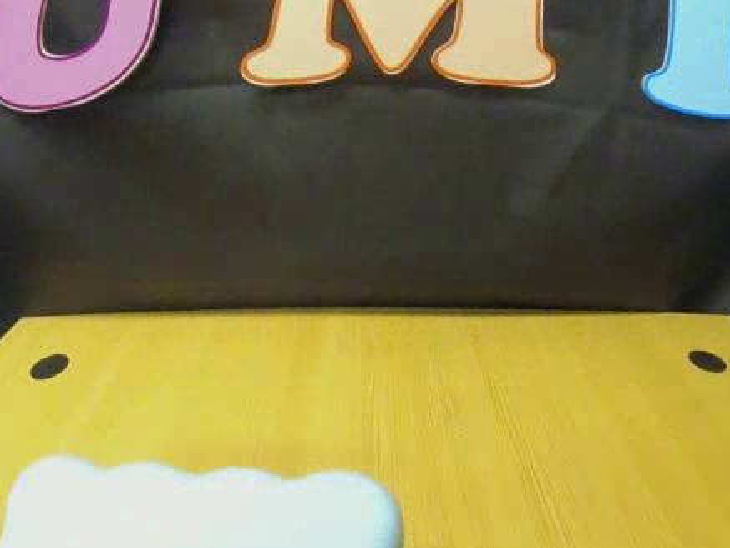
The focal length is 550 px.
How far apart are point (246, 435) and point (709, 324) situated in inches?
25.94

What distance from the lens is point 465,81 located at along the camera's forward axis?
0.550 meters

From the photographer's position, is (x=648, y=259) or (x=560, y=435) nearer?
(x=560, y=435)

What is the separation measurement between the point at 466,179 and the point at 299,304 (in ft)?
0.872

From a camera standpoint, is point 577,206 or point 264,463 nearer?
point 264,463

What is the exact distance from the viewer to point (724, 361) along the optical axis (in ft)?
1.873

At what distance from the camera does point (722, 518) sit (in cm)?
32.9

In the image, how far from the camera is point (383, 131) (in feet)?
1.886

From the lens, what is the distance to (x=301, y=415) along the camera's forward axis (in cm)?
48.8

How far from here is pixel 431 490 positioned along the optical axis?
1.284ft

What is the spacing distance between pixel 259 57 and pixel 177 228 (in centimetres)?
23.6

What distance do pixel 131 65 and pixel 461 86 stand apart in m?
0.367

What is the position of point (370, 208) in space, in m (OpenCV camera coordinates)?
(0.004, -0.087, 0.616)

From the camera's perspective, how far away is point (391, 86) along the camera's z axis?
1.815 feet

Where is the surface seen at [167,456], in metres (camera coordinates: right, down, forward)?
(-0.184, 0.170, 0.430)

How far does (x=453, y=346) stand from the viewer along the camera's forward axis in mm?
603

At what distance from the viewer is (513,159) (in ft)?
1.930

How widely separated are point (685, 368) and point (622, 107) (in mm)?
374

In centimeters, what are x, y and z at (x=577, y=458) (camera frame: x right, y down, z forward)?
(18.6, 18.4, 41.9)

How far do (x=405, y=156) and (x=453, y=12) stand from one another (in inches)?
7.69

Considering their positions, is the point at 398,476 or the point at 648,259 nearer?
the point at 398,476
